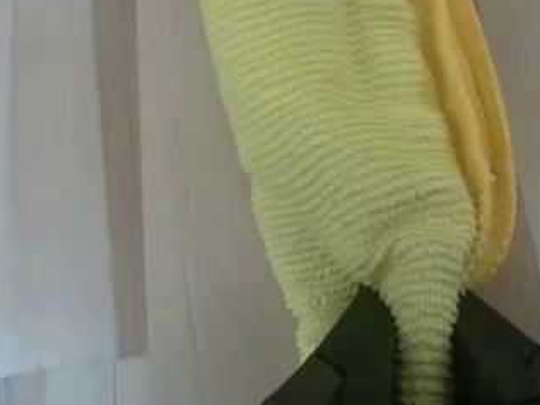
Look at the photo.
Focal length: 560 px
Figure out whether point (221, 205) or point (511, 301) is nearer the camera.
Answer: Point (511, 301).
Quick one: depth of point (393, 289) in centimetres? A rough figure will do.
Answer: 9cm.
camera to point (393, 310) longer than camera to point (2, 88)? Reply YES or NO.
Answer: NO.
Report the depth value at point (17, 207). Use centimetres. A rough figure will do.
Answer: 15cm.
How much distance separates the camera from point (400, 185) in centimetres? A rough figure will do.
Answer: 9cm.
